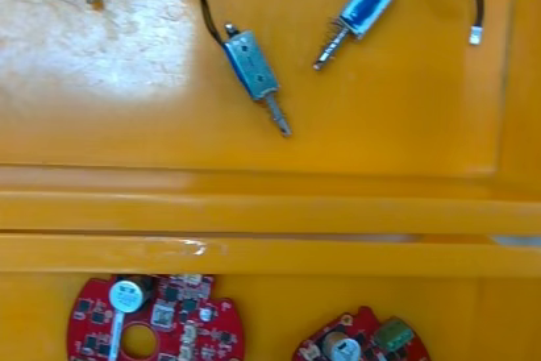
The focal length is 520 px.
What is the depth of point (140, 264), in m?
0.200
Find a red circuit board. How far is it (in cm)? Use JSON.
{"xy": [213, 339], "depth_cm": 26.3}
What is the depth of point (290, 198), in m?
0.204
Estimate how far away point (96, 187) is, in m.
0.203
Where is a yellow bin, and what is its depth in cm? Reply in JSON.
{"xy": [506, 348], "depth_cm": 27.1}
